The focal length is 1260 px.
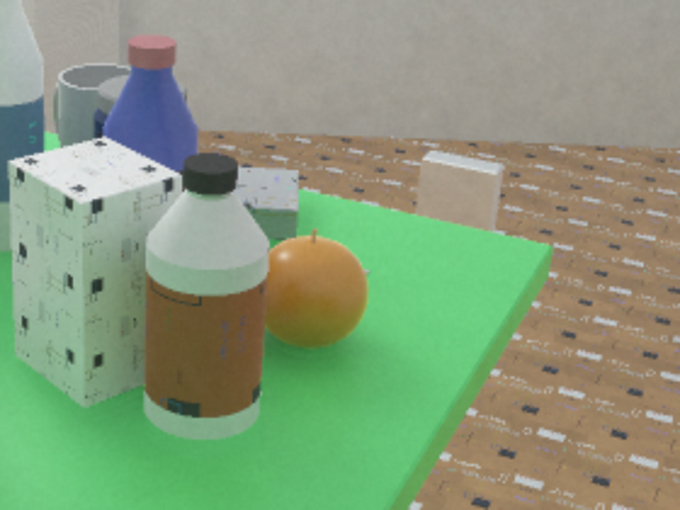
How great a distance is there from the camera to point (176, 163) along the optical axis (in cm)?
78.7

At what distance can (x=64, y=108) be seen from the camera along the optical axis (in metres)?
0.97

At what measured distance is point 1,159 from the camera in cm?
88.8

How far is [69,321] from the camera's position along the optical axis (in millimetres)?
730

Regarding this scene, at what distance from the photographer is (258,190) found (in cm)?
99.3

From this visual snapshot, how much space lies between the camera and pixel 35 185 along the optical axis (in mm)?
717

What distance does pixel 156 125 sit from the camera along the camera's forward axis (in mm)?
775

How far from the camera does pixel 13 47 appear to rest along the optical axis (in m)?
0.86

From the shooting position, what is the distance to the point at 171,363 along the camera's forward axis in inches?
27.92
